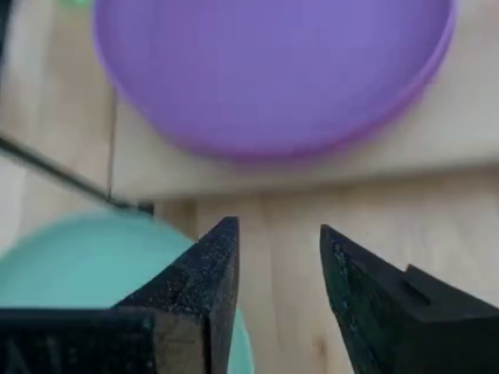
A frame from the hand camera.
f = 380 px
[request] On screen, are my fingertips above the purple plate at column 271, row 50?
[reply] No
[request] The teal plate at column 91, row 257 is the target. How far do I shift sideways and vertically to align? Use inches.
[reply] Left by 4.3 inches; down by 3.6 inches
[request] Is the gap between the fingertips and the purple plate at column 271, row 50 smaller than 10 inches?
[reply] Yes
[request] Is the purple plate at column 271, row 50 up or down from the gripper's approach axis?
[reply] Up
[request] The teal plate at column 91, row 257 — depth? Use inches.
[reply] 10.0 inches
